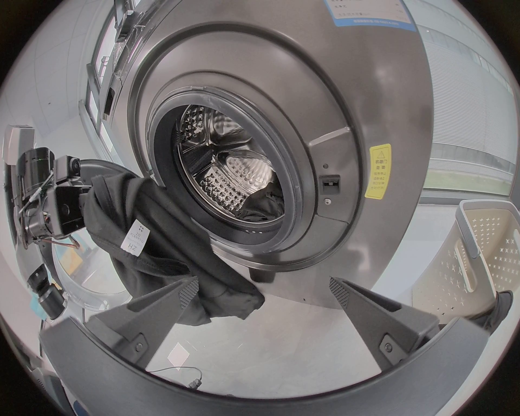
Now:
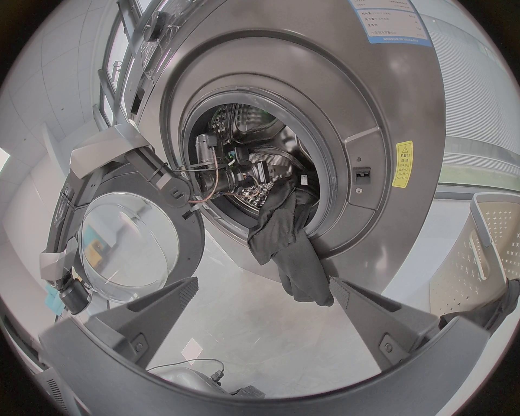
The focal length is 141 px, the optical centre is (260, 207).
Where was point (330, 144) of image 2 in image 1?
[292, 149]
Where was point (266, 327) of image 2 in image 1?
[243, 335]
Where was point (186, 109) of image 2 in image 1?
[150, 110]
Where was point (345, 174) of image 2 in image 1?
[311, 182]
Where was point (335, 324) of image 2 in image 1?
[313, 332]
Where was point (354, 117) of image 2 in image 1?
[319, 117]
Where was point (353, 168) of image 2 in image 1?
[319, 176]
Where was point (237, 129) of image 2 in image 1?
[214, 130]
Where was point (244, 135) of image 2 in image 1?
[221, 137]
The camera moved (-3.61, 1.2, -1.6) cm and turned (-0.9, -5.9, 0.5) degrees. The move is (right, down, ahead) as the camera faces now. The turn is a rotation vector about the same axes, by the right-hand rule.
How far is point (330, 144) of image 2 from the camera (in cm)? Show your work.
Match in image 1: (292, 149)
Lens distortion: too large to triangulate
Estimated depth ≈ 14.6 cm
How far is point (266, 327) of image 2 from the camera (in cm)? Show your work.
Match in image 1: (243, 335)
Lens distortion: too large to triangulate
Estimated depth ≈ 41.5 cm
